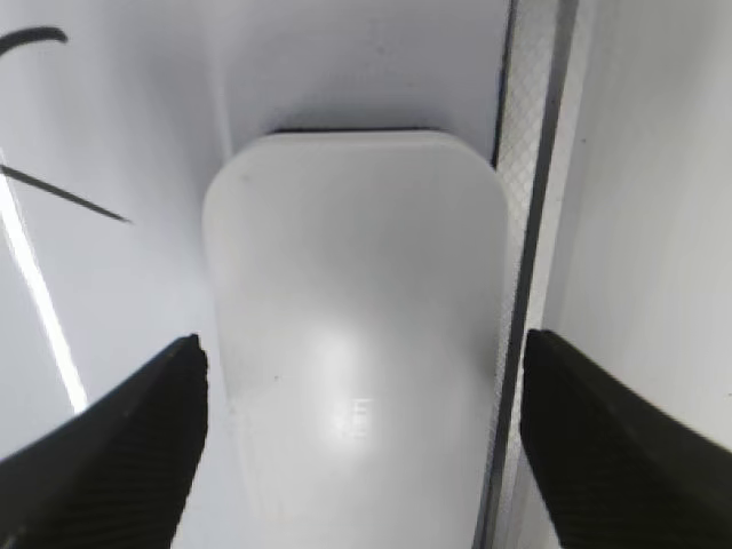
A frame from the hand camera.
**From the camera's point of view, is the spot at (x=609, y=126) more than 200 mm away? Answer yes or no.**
No.

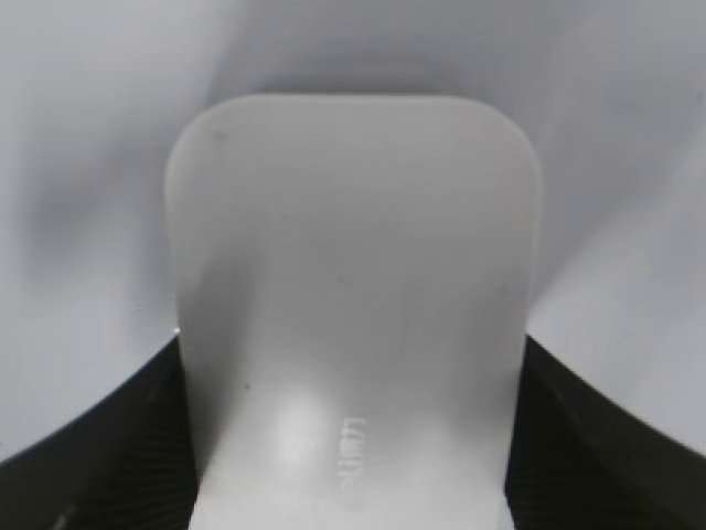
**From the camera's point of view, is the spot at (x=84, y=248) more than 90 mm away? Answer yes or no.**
Yes.

